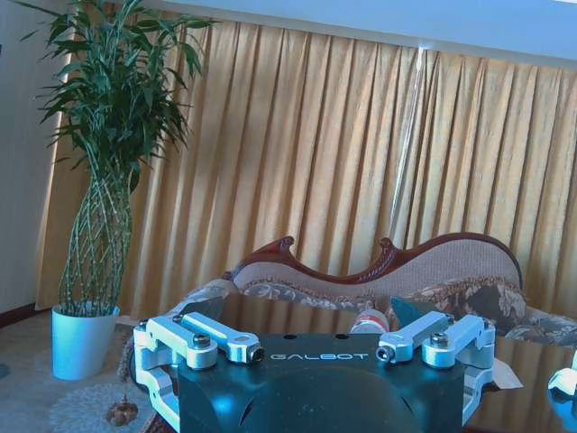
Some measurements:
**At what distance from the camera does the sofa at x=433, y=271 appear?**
6.5 feet

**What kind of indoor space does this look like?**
It looks like a living room or lounge.

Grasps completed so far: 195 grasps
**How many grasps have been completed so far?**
195 grasps

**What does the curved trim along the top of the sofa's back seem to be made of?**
It seems to be made of carved, polished wood.

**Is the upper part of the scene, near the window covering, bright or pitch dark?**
Bright

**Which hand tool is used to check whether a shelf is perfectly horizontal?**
A spirit level

